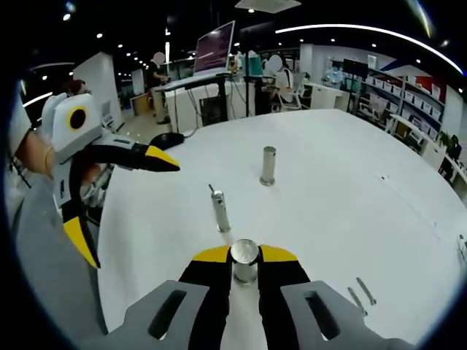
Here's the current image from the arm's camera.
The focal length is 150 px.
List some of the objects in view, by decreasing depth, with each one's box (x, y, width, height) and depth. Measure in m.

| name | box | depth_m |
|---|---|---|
| white desk | [304, 82, 46, 30] | 2.706 |
| white office chair | [279, 74, 25, 38] | 2.090 |
| white desk | [166, 79, 89, 54] | 1.777 |
| black computer mouse | [150, 132, 35, 18] | 0.381 |

